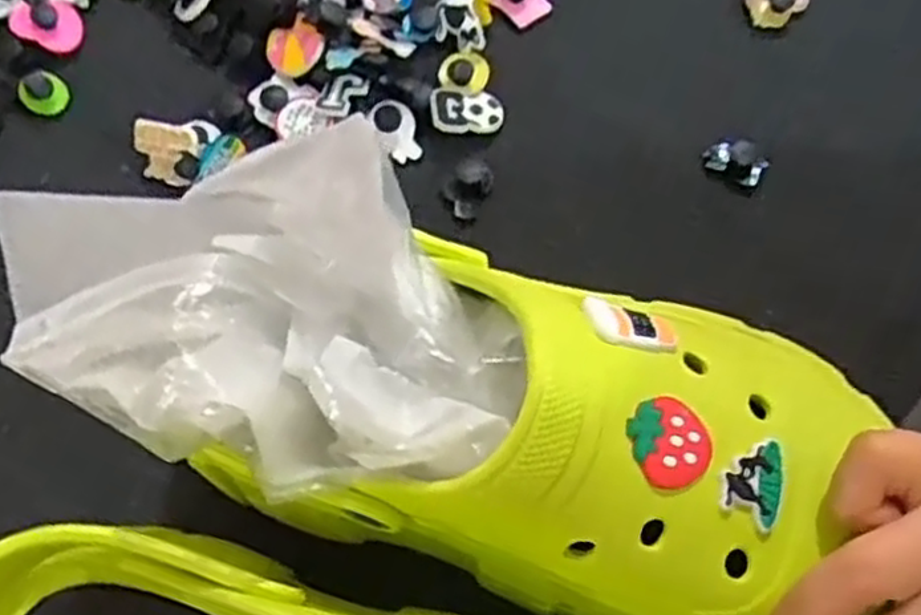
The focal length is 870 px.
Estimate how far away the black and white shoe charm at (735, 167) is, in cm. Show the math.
Opposite edges: (705, 150), (763, 181)
Actual size ≈ 2.8 cm
Apparent size = √((763 - 705)² + (181 - 150)²) = 66 px
Depth = focal length · actual size / apparent size = 870 · 2.8 / 66 = 36.9 cm
